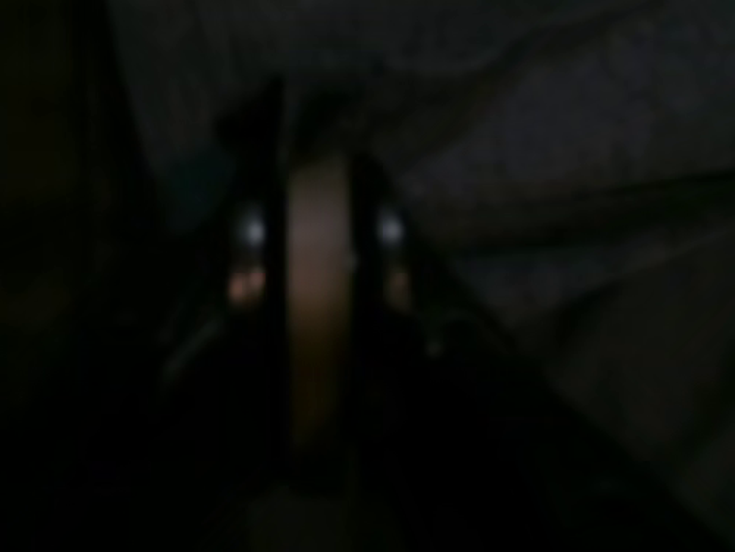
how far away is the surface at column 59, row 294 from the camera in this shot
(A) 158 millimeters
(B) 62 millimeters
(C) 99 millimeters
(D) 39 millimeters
A
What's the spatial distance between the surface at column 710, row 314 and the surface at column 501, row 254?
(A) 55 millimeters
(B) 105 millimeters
A
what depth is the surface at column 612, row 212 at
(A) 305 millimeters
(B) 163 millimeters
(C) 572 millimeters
B
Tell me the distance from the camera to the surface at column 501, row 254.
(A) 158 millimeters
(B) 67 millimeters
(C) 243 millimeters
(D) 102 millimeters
A
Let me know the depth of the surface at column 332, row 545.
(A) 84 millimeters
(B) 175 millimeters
B
